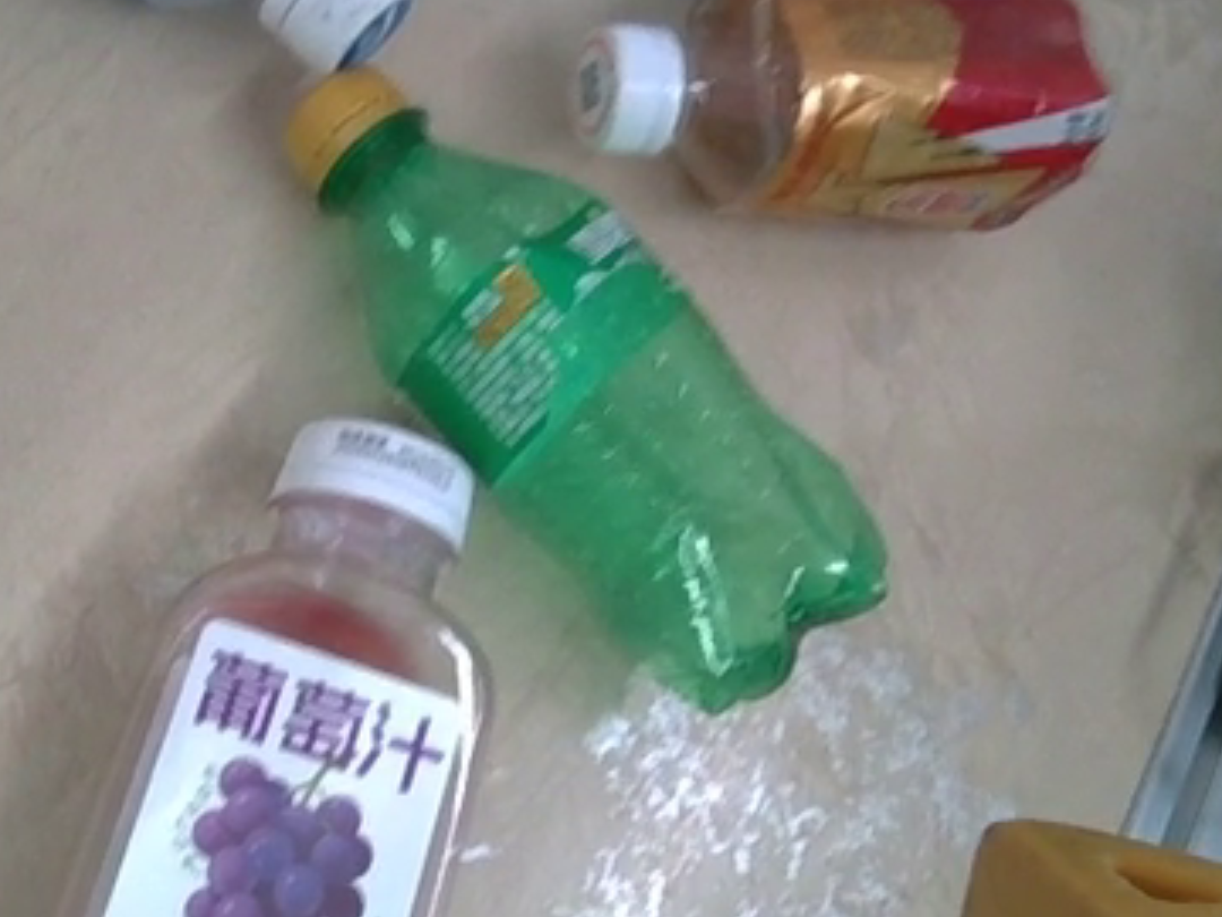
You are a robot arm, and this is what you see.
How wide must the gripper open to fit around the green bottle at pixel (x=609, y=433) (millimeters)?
56
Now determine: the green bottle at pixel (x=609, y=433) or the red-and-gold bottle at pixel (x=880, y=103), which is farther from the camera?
red-and-gold bottle
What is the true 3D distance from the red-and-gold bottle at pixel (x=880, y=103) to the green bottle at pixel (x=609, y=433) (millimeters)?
114
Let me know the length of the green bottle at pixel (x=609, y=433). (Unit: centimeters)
15.6
